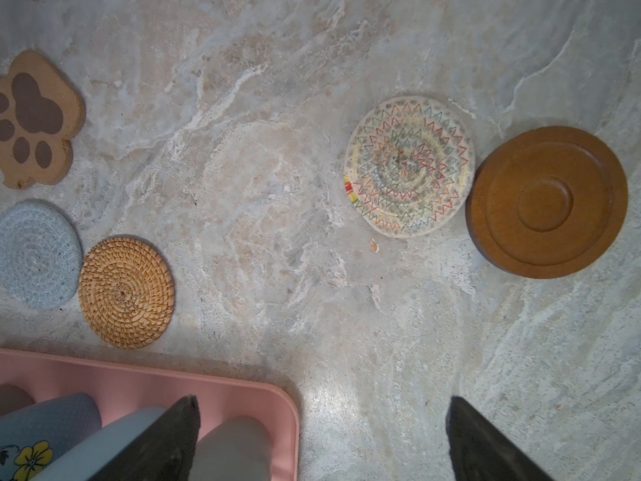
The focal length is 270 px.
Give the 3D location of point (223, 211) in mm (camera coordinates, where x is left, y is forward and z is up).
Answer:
(92, 256, 24)

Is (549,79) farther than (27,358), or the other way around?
(27,358)

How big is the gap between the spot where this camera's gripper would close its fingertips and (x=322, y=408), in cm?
18.4

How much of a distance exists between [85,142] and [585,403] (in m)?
0.512

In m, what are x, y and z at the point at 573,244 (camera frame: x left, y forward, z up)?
(-0.200, 0.218, -0.004)

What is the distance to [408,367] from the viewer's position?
0.786 ft

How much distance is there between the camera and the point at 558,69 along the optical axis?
224mm

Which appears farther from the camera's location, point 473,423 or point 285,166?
point 285,166

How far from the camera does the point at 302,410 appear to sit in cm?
25.2

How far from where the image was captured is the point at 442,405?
0.237 meters

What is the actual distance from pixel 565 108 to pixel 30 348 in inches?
22.20

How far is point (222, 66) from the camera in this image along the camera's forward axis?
253 millimetres

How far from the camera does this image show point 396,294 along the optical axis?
24.0 centimetres

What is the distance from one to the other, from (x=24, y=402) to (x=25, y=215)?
0.628 feet

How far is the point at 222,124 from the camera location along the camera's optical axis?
254 millimetres

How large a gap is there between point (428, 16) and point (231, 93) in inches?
6.92

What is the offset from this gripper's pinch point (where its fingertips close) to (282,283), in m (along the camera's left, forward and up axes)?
(0.033, 0.160, 0.018)

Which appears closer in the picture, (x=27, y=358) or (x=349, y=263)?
(x=349, y=263)

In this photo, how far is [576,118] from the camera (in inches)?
8.82

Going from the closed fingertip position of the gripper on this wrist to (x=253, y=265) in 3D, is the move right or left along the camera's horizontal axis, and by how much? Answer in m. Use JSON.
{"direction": "left", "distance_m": 0.061}

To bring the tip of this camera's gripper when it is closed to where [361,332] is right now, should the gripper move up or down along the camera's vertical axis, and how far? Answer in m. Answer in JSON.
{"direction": "down", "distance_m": 0.023}

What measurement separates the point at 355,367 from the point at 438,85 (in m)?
0.240

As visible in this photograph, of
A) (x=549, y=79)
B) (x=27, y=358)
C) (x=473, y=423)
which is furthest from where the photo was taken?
(x=27, y=358)

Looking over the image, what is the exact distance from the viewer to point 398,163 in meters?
0.238

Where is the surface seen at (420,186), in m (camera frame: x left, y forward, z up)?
(-0.085, 0.236, 0.042)

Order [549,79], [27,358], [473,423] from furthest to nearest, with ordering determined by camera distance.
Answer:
[27,358] > [549,79] > [473,423]

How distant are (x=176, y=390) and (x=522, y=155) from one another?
371 mm
